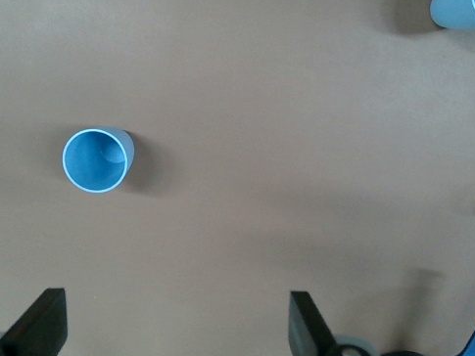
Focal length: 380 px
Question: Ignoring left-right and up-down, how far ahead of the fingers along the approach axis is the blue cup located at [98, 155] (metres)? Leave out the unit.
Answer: 0.383

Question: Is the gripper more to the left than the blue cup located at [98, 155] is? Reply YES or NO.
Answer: NO

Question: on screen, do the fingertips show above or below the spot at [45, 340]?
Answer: above

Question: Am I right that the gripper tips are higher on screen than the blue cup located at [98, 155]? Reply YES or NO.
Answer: NO

